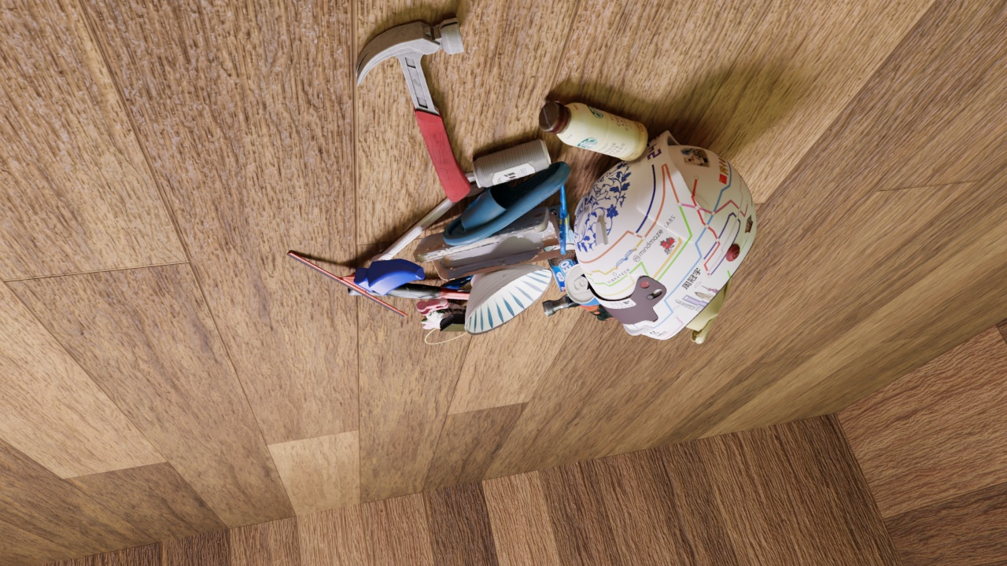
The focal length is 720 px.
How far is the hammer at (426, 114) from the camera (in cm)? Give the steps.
Edges: (442, 20), (453, 202)
True span across the view ≈ 22.9 cm
Apparent span = √((453 - 442)² + (202 - 20)²) = 182 px
Distance = focal length · true span / apparent span = 720 · 22.9 / 182 = 90.6 cm
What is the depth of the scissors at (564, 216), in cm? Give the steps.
Edges: (563, 185), (564, 255)
True span across the view ≈ 10.6 cm
Apparent span = √((564 - 563)² + (255 - 185)²) = 70 px
Distance = focal length · true span / apparent span = 720 · 10.6 / 70 = 109.0 cm
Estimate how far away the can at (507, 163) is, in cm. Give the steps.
Edges: (473, 175), (548, 151)
True span across the view ≈ 11.0 cm
Apparent span = √((548 - 473)² + (175 - 151)²) = 79 px
Distance = focal length · true span / apparent span = 720 · 11.0 / 79 = 100.3 cm
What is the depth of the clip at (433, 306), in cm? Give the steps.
Edges: (416, 309), (447, 300)
True span across the view ≈ 5.8 cm
Apparent span = √((447 - 416)² + (309 - 300)²) = 32 px
Distance = focal length · true span / apparent span = 720 · 5.8 / 32 = 130.5 cm
